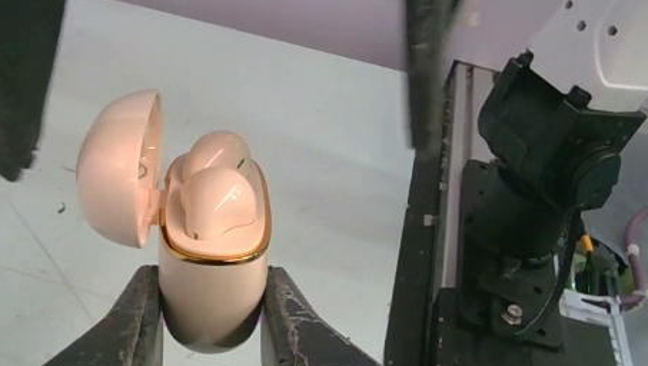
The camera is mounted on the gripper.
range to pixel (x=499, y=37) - 74.3cm
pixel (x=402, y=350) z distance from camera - 42.0cm
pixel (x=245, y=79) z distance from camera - 64.4cm
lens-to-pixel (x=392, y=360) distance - 41.0cm
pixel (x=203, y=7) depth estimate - 76.6cm
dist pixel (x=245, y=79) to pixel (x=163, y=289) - 54.3cm
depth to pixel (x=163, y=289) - 11.9cm
